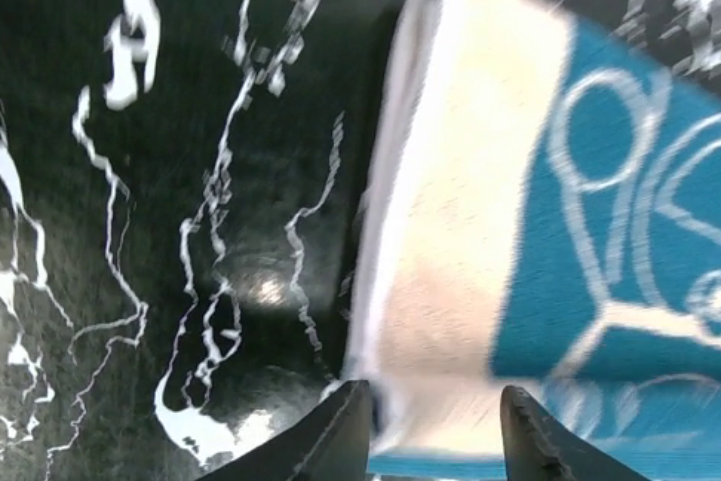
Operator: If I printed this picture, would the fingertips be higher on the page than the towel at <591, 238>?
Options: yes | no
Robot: no
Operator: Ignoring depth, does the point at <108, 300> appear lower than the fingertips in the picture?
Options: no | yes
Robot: no
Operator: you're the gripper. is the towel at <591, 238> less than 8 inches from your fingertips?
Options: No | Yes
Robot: Yes
